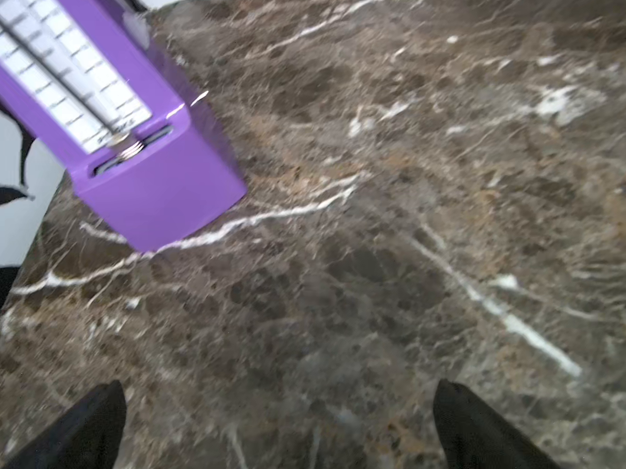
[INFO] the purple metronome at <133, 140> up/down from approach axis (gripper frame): 4.1 cm up.
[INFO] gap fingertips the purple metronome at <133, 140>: 16.1 cm.
